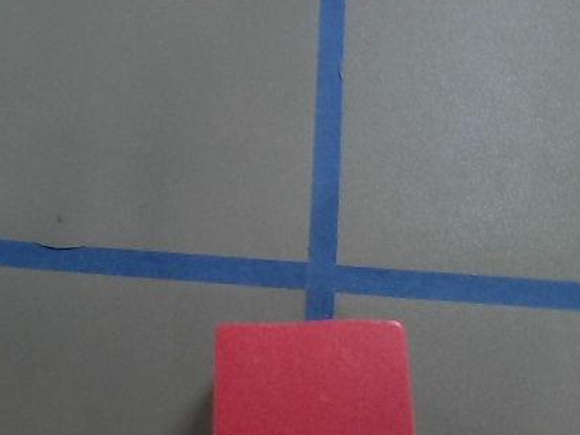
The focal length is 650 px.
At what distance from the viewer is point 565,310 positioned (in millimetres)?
225

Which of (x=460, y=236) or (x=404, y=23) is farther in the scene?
(x=404, y=23)

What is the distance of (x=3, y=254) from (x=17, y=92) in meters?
0.068

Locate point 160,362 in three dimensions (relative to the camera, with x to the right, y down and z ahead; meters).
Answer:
(-0.044, 0.049, 0.217)

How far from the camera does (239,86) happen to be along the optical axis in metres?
0.256

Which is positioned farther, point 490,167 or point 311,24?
point 311,24

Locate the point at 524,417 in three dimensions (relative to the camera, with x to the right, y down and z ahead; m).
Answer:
(0.075, 0.064, 0.212)

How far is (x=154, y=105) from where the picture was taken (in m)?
0.253

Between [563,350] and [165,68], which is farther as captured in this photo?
[165,68]

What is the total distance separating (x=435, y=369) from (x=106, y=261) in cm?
11.9

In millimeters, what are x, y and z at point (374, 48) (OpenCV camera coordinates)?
(33, -66, 263)

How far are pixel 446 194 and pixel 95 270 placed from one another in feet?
0.424

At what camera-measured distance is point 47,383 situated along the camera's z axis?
21.3 cm

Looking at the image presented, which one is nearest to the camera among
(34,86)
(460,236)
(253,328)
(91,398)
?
(253,328)

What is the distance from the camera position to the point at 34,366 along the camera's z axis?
0.707 feet

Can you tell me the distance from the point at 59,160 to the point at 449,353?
0.158 meters

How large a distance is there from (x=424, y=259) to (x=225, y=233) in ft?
0.231

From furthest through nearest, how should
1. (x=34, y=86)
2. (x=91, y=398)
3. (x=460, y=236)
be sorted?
1. (x=34, y=86)
2. (x=460, y=236)
3. (x=91, y=398)

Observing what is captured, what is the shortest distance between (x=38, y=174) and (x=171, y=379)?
94 mm

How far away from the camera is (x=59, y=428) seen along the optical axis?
0.208 meters

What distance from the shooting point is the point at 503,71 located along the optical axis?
0.259m

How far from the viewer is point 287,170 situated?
9.58 inches

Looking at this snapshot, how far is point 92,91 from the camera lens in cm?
25.5
